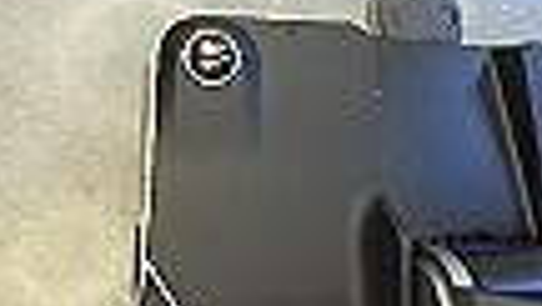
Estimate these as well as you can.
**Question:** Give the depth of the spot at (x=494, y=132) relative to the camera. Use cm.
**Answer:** around 52.7 cm

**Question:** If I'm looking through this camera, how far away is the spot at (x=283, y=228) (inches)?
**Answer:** around 16.9 in

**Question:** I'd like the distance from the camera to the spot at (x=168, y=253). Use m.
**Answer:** around 0.418 m

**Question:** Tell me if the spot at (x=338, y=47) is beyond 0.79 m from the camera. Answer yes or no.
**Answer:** no

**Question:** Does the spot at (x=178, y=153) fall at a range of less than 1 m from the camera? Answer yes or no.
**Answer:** yes

